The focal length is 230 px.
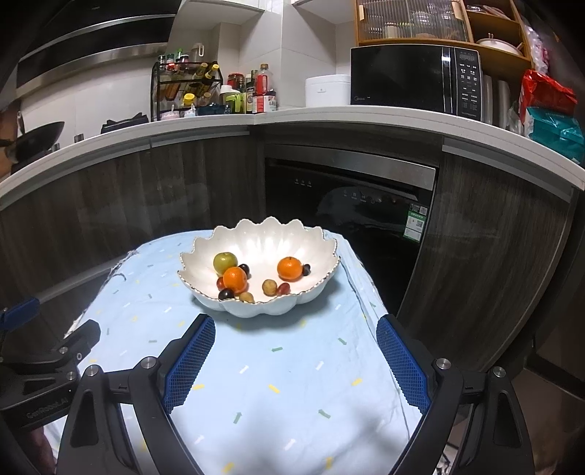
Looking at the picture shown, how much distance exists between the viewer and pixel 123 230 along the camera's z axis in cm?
54.5

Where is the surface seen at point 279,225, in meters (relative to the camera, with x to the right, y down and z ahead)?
(-0.036, -0.060, 0.504)

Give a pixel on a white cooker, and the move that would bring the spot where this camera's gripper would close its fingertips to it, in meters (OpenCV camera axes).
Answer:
(327, 91), offset (0.126, -0.662, 0.582)

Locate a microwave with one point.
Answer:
(417,79)

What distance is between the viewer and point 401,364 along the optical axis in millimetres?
79

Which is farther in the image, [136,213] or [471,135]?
[136,213]

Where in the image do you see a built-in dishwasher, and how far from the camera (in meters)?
(347, 197), 0.574 meters

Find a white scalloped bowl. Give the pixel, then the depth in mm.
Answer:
[256,307], 282 mm

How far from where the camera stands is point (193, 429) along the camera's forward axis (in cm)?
16.8

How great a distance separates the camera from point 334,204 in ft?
2.033

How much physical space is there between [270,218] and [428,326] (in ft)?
1.626

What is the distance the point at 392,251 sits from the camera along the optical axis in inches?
20.78

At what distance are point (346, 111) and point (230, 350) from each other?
1.753ft

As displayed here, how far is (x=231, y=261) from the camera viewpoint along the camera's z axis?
0.402m

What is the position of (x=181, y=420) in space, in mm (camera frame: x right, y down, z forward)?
(-127, 190, 176)

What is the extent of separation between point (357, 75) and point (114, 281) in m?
0.909

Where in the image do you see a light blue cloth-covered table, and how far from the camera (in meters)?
(278, 365), 0.259 meters

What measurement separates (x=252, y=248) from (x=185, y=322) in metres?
0.227

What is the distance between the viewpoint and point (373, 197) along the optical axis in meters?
0.515

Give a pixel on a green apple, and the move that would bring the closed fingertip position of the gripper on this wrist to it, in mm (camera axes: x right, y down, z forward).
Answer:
(224, 263), offset (-131, -15, 268)

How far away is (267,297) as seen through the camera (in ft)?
1.208

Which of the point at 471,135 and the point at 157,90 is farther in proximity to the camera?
the point at 157,90
